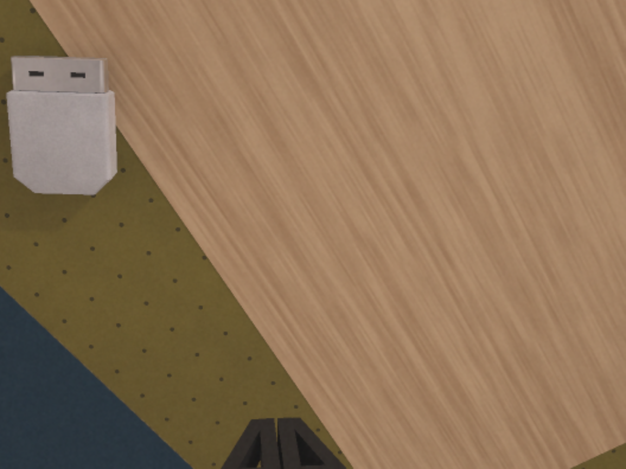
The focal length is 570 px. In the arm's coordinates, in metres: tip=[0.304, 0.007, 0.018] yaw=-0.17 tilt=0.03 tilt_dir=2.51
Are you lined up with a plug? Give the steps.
Plug: pixel (62, 123)
Where the gripper would land: (262, 262)
Gap right in the picture ≈ -0.066 m
Gap up in the picture ≈ 0.056 m
Picture right, in the arm's axes = (cos(yaw), sin(yaw)) = (cos(-0.17), sin(-0.17)) = (0.986, -0.169)
Picture up, in the arm's axes = (-sin(yaw), cos(yaw)) = (0.169, 0.986)
Move = gap right * picture right + gap up * picture up = -0.066 * (0.986, -0.169) + 0.056 * (0.169, 0.986) = (-0.056, 0.066) m
Target = tip + move = (0.304, 0.007) + (-0.056, 0.066) = (0.248, 0.073) m
Length of the move = sqrt((-0.056)^2 + 0.066^2) = 0.087 m
Lined up (within 0.02 m)? 0.087 >= 0.02, so no
